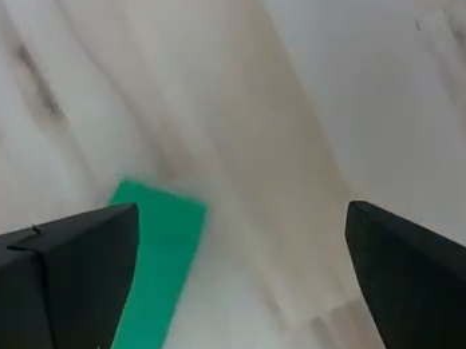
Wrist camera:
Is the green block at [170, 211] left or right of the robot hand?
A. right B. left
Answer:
B
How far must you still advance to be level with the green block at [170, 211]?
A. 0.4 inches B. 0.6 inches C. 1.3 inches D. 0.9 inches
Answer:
C
